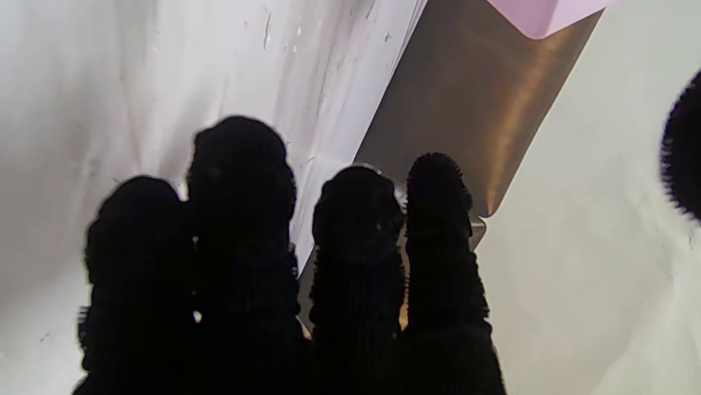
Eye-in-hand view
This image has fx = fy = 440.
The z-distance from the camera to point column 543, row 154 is 51.2 centimeters.
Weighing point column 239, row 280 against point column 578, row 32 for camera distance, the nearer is point column 239, row 280.
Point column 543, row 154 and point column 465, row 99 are 10.9 centimeters apart.
